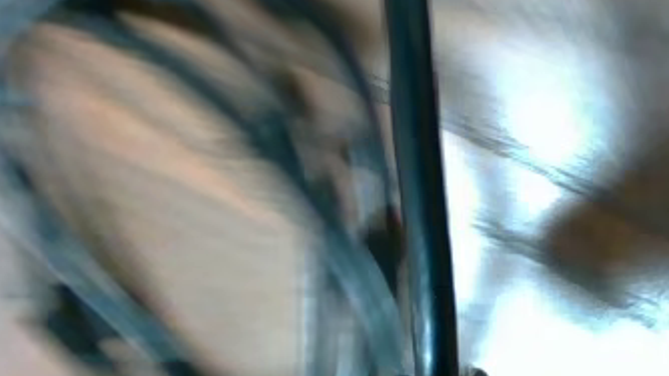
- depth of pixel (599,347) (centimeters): 9.8
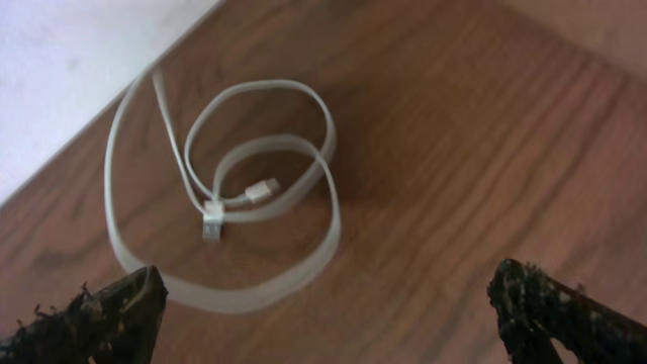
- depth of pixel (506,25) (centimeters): 24.9
